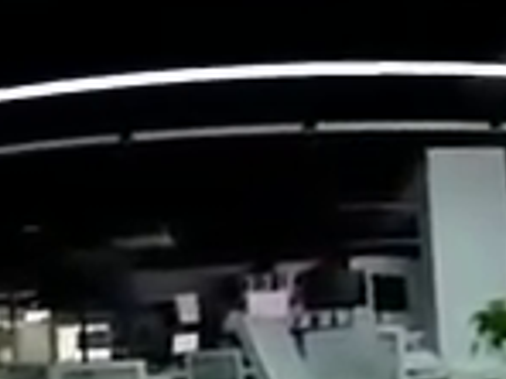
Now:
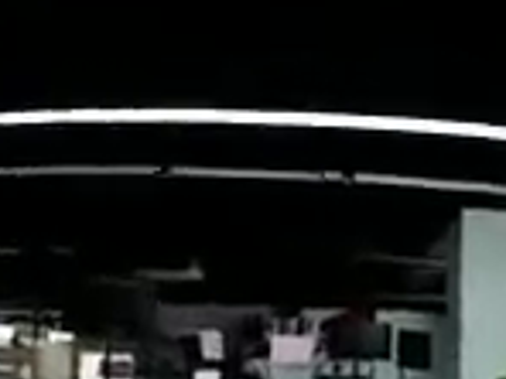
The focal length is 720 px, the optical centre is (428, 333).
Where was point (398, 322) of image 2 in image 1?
[371, 268]
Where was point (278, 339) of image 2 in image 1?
[254, 296]
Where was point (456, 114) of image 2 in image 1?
[414, 54]
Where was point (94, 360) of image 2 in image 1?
[71, 333]
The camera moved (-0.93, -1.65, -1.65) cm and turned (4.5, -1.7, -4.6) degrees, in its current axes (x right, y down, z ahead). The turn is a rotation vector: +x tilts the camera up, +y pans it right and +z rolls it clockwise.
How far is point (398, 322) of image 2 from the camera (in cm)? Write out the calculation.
Match in image 1: (371, 268)
Lens distortion: small
Corrected for the turn = (371, 268) rotated by (-4.5, 1.7, 4.6) degrees = (396, 321)
Disparity in x = 396 - 398 = -2 px, too small to triangulate
Depth ~ 599.3 cm
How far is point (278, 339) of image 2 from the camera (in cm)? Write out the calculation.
Match in image 1: (254, 296)
Lens distortion: small
Corrected for the turn = (254, 296) rotated by (-4.5, 1.7, 4.6) degrees = (278, 340)
Disparity in y = 340 - 339 = 1 px, too small to triangulate
Depth ~ 565.2 cm
